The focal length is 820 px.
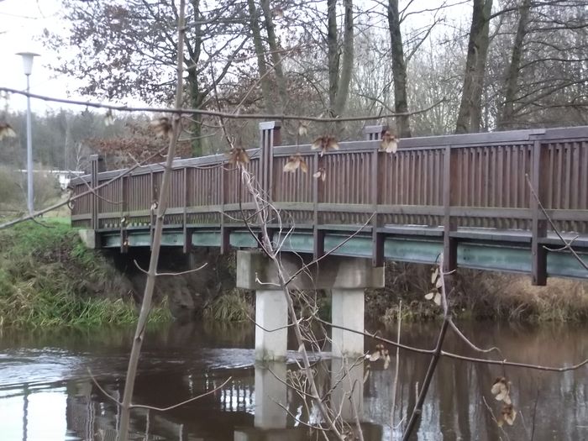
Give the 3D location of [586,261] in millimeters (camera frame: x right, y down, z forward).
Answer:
(2978, 419, 8383)

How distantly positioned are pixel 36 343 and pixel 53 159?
13.6m

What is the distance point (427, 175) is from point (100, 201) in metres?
12.1

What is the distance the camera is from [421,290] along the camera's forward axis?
22438 millimetres

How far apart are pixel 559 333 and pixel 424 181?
1115 centimetres

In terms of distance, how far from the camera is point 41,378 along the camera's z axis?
13.6 meters

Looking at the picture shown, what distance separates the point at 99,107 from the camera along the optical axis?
2338 millimetres

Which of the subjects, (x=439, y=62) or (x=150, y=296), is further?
(x=439, y=62)

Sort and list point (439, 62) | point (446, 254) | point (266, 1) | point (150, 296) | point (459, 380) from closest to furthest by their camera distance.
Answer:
1. point (150, 296)
2. point (446, 254)
3. point (459, 380)
4. point (266, 1)
5. point (439, 62)

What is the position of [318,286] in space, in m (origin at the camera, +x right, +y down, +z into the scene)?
(0.45, 1.20, 14.95)

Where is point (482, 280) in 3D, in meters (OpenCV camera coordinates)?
(5.13, 1.62, 22.41)

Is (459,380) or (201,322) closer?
(459,380)

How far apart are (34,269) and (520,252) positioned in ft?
47.7

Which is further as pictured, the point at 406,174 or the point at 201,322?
the point at 201,322

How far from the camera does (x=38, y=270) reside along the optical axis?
2053 cm

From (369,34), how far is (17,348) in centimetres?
1382

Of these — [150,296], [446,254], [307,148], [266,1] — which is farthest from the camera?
[266,1]

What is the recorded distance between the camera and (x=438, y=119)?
28938 mm

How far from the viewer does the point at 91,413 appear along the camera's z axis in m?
11.6

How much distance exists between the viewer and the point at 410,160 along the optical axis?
10.8 m

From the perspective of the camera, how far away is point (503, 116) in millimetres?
20609

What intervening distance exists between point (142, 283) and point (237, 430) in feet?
37.7

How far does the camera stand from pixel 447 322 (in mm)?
2404
